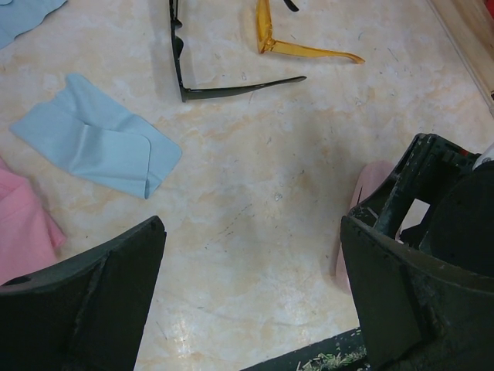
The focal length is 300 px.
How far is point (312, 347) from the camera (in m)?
0.332
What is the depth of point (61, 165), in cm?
28.2
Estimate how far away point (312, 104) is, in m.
0.372
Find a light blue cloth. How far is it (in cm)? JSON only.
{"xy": [89, 137], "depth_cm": 28.3}
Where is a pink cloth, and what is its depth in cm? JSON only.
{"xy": [32, 236], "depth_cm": 24.8}
